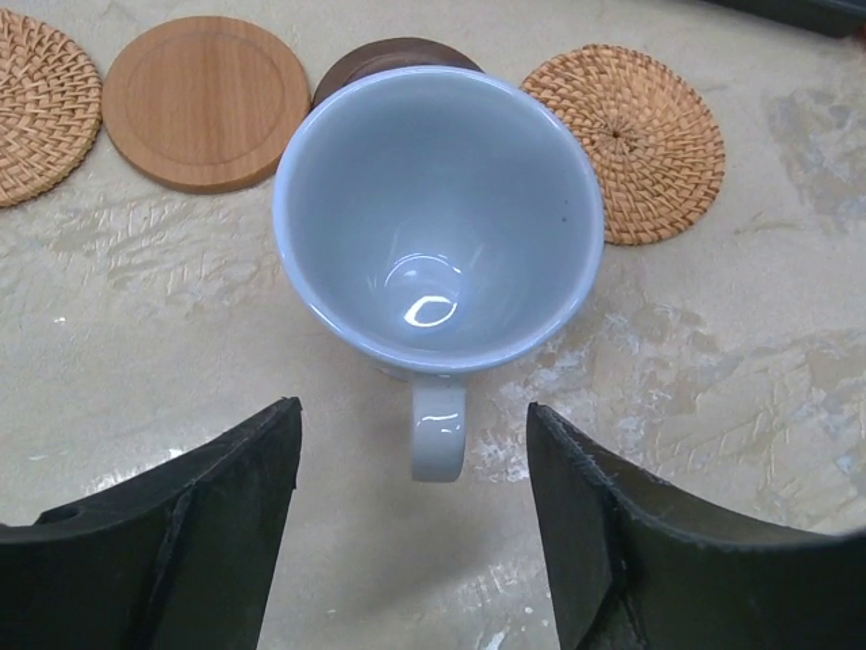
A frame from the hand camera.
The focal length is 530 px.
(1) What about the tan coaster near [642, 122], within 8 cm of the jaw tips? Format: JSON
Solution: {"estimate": false}
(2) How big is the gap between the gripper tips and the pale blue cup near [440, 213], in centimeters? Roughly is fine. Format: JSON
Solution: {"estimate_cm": 7}
